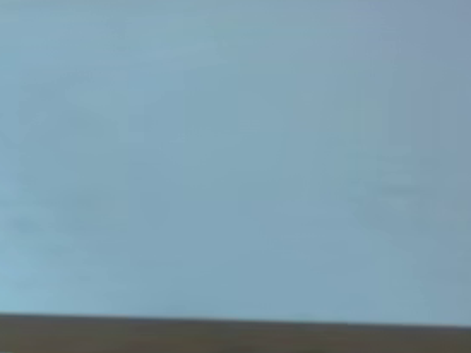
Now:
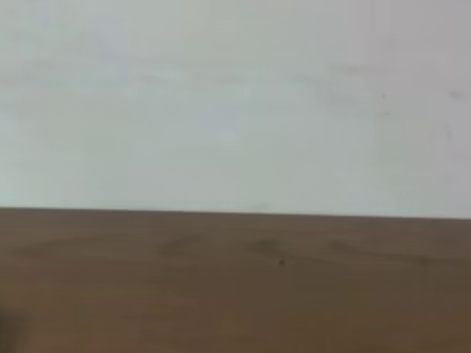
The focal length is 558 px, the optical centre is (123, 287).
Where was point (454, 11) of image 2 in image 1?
out of view
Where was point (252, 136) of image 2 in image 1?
[298, 250]
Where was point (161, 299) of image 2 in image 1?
out of view
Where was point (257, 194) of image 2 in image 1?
[305, 304]
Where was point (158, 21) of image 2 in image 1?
[207, 151]
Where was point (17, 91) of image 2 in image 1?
[78, 212]
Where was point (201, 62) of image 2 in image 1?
[247, 186]
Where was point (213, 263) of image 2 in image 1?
out of view
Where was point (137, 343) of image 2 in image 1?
out of view
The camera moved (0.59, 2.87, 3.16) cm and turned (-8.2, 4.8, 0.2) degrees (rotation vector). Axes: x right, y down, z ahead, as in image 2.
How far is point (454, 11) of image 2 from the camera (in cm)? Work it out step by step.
Same point in image 1: out of view, so can't triangulate
Estimated depth ≈ 48.7 cm
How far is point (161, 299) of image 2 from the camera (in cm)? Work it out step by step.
Same point in image 1: out of view, so can't triangulate
Estimated depth ≈ 45.7 cm
